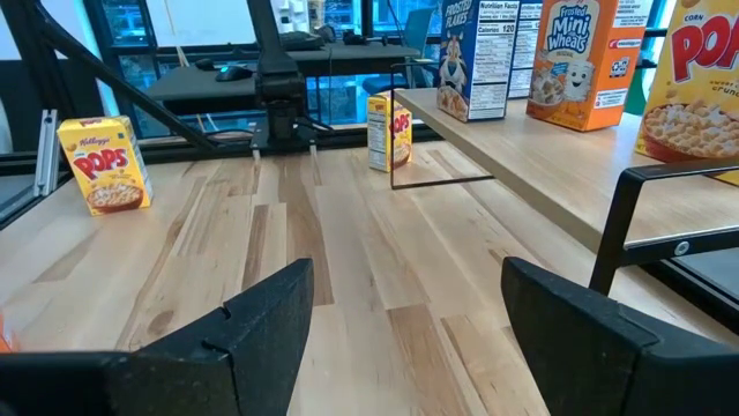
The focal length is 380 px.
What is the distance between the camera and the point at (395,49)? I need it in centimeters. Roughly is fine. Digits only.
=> 123
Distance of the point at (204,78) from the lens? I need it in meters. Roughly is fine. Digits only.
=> 1.20
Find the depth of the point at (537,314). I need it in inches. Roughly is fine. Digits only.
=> 3
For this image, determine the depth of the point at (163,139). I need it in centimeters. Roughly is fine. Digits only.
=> 77
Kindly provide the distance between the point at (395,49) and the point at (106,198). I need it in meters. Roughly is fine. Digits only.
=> 0.99
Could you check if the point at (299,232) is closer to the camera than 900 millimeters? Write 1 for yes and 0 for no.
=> 1
